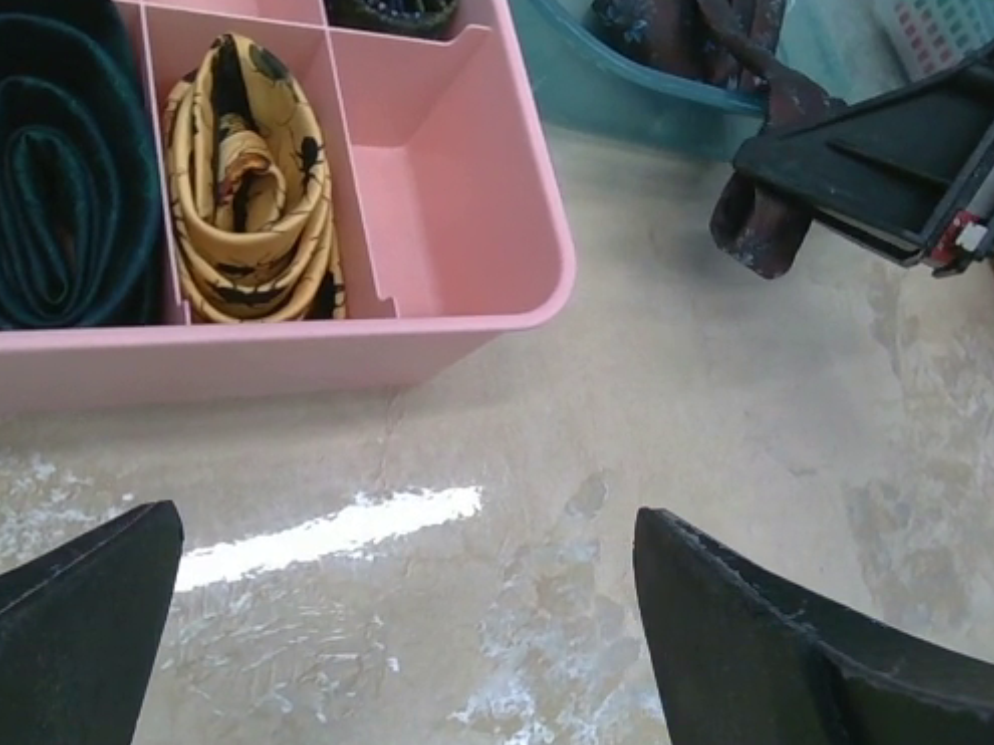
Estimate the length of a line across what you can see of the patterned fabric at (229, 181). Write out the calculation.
Real size ≈ 4.5 cm
Endpoints: (170, 189), (328, 170)
Apparent size = √((328 − 170)² + (189 − 170)²) = 159 px
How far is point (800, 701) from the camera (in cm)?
8.1
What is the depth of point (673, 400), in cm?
36.7
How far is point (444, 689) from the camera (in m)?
0.280
